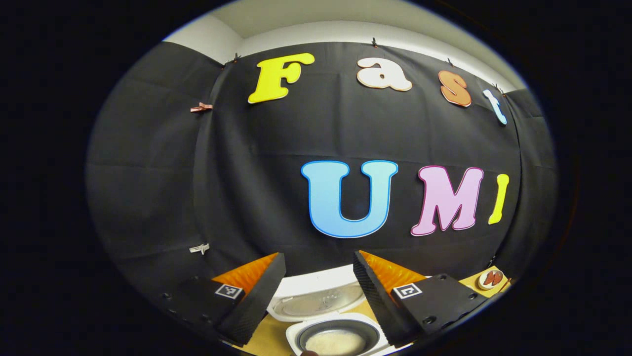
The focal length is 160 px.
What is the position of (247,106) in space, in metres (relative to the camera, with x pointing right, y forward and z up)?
(-0.302, 0.565, 0.372)

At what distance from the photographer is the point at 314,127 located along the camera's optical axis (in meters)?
0.532

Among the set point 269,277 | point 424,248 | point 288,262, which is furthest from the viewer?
point 288,262

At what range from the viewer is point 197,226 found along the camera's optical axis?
52.3 cm

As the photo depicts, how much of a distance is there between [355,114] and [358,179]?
265 mm

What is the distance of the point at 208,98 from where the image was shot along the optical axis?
53.4 centimetres

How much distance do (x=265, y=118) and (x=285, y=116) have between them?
85mm

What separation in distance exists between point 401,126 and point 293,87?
46.3cm

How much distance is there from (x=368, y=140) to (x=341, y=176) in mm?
168

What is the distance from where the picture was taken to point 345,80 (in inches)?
19.94

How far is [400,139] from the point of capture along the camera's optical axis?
476 millimetres

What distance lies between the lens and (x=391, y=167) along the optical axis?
0.483m

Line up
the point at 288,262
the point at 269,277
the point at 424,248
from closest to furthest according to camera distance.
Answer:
the point at 269,277
the point at 424,248
the point at 288,262

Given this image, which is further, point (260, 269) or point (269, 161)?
point (269, 161)

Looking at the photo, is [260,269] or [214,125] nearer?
[260,269]

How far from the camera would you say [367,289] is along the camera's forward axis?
8.9cm

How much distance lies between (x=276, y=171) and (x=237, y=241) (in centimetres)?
38.5

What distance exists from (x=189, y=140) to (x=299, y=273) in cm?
79.2

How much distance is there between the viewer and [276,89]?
544 mm

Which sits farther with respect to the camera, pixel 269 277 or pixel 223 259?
pixel 223 259

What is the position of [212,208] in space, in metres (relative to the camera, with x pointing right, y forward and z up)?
(-0.451, 0.561, -0.128)

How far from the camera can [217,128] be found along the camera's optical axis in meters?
0.559

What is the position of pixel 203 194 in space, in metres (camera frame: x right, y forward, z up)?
(-0.487, 0.549, -0.058)
